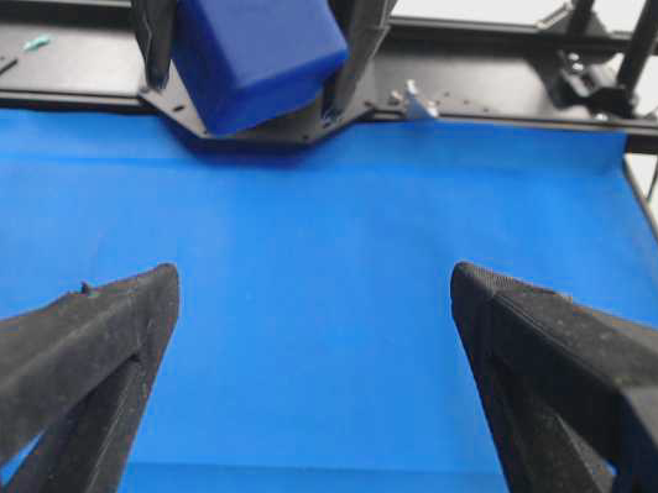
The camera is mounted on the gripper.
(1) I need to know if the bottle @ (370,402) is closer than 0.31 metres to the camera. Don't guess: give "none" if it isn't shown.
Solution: none
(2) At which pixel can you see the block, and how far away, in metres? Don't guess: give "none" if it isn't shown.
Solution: (257,40), 0.265 metres
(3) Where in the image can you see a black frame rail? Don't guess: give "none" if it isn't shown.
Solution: (42,67)
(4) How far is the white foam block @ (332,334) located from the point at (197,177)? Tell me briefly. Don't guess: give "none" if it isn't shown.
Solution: none
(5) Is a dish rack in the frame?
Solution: no
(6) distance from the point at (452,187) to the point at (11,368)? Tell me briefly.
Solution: Approximately 0.557 metres.
